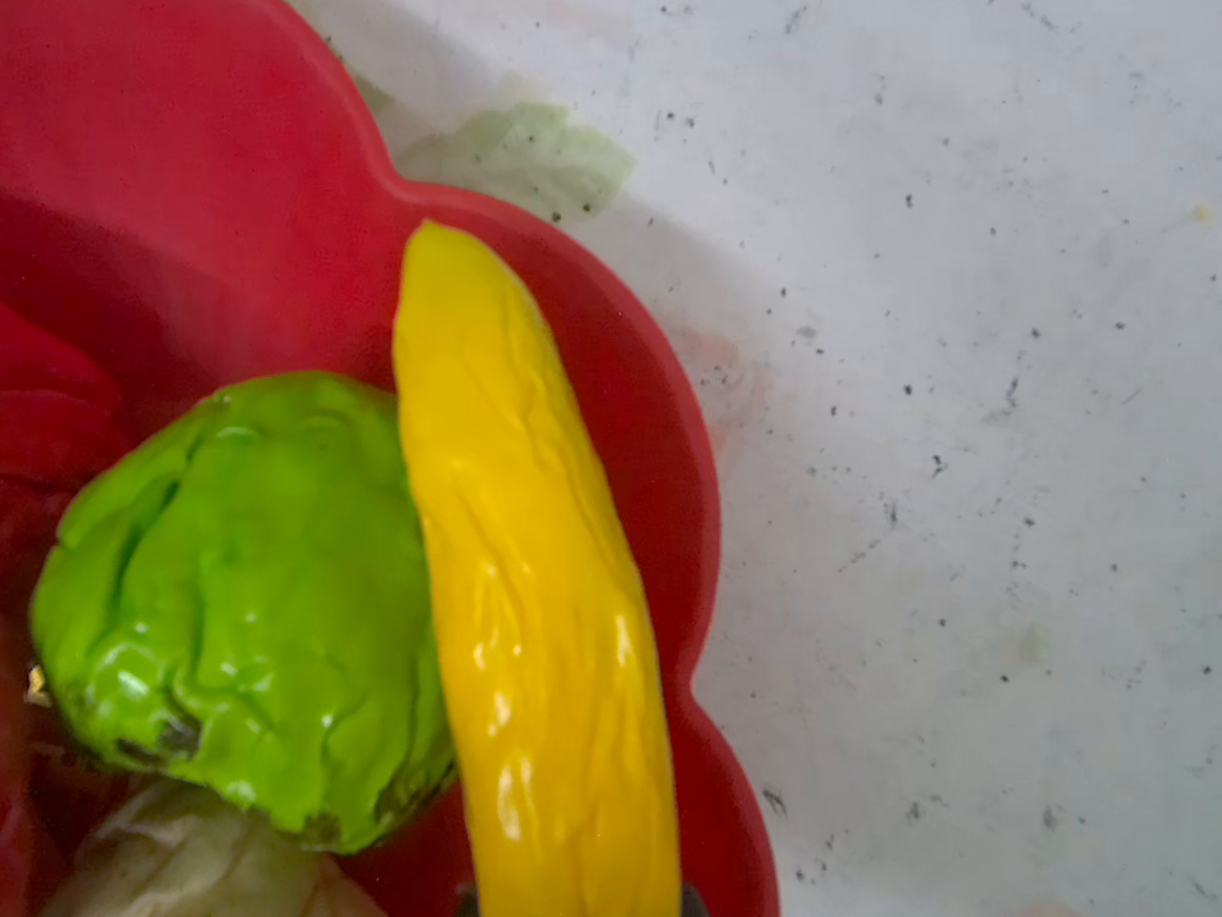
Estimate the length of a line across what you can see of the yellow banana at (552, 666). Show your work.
True span ≈ 2.3 cm
Edges: (443, 681), (656, 653)
Span in pixels = √((656 − 443)² + (681 − 653)²) = 215 px
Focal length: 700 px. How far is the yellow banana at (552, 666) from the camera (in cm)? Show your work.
Distance = focal length × true span ÷ span in pixels = 700 × 2.3 ÷ 215 = 7.5 cm
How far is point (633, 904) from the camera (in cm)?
7.3
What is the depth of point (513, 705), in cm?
7.3
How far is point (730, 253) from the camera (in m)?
0.168
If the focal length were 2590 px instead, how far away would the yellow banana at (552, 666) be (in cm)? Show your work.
Distance = focal length × true span ÷ span in pixels = 2590 × 2.3 ÷ 215 = 27.7 cm
